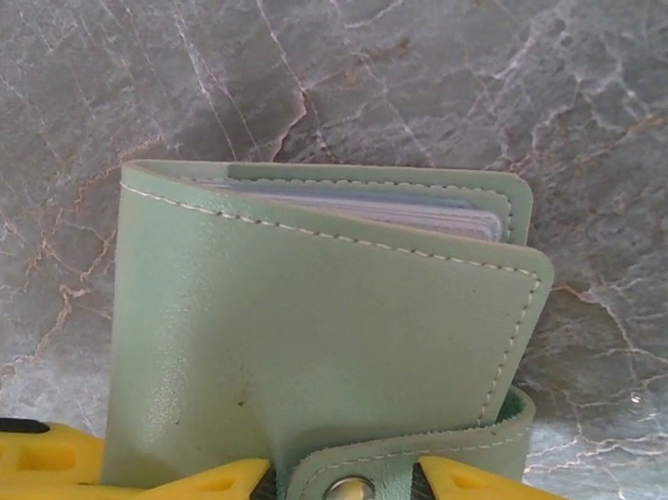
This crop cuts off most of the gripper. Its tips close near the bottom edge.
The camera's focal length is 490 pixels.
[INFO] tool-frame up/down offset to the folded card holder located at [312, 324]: 0.033m up
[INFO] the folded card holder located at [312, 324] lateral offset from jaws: 0.005m left
